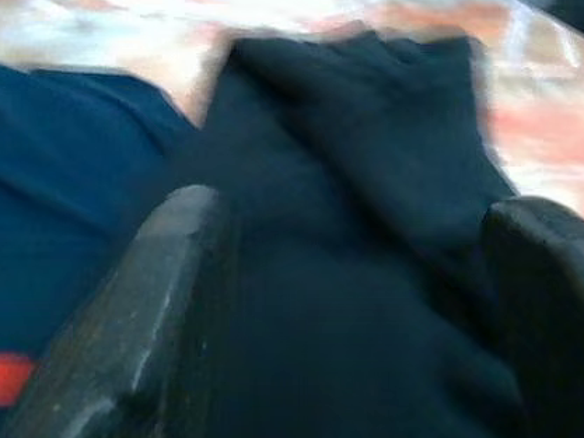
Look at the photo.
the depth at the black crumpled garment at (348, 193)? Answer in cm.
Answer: Roughly 20.9 cm.
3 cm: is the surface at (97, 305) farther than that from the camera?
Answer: Yes.
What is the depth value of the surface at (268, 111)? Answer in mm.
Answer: About 255 mm from the camera.
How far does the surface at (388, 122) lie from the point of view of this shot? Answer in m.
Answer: Somewhere near 0.229 m.
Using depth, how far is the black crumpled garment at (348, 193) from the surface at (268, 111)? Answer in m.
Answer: roughly 0.067 m
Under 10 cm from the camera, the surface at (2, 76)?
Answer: No.
